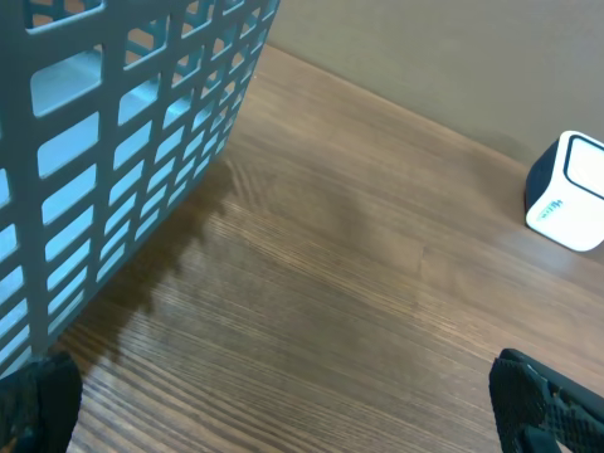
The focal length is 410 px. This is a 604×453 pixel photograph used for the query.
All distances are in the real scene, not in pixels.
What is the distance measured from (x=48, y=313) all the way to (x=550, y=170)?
0.53 metres

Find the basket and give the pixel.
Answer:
(76, 150)

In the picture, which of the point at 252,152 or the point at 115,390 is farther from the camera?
the point at 252,152

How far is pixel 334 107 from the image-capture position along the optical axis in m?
0.55

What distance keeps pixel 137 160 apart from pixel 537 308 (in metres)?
0.40

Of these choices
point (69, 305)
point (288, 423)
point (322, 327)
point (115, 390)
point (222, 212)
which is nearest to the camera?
point (69, 305)

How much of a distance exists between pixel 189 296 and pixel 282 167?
185 mm

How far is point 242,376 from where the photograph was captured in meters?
0.27

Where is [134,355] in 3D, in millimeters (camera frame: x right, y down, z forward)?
(-106, 81, 253)

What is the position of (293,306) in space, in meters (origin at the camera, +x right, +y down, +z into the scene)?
(-0.007, 0.062, 0.317)

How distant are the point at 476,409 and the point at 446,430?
36mm

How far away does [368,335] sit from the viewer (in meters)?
0.32

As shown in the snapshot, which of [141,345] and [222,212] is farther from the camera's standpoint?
[222,212]

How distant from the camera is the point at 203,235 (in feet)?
1.10

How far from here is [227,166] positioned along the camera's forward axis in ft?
1.31

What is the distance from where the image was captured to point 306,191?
1.358 feet

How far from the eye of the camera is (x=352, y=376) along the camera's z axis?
11.53 inches

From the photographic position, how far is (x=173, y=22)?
0.14 meters
